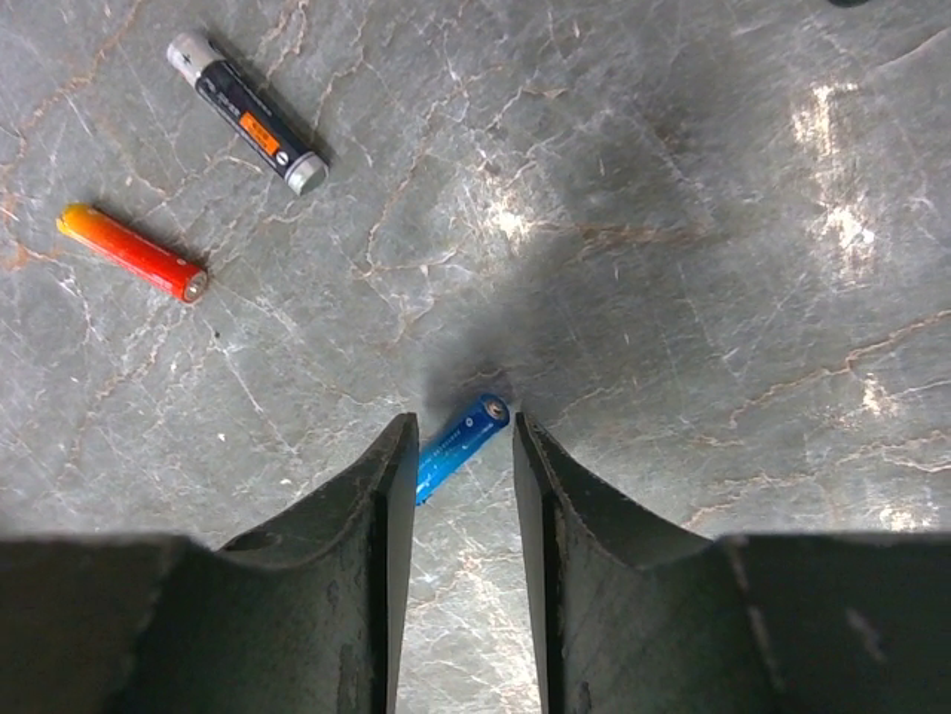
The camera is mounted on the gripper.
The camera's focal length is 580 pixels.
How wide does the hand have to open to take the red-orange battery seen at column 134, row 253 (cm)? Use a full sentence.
In reality, the red-orange battery seen at column 134, row 253 is 1.0 cm wide.
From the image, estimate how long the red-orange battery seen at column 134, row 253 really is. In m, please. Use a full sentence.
At its longest, the red-orange battery seen at column 134, row 253 measures roughly 0.045 m.
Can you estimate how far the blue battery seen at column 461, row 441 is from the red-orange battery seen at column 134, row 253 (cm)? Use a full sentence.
The direct distance between the red-orange battery seen at column 134, row 253 and the blue battery seen at column 461, row 441 works out to 10.3 cm.
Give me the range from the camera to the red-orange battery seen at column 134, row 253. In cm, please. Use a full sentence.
The camera sees the red-orange battery seen at column 134, row 253 at a depth of 15.9 cm.
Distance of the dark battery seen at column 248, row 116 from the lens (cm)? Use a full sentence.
The camera is separated from the dark battery seen at column 248, row 116 by 12.9 cm.
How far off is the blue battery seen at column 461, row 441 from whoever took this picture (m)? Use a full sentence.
The distance between the lens and the blue battery seen at column 461, row 441 is 0.154 m.
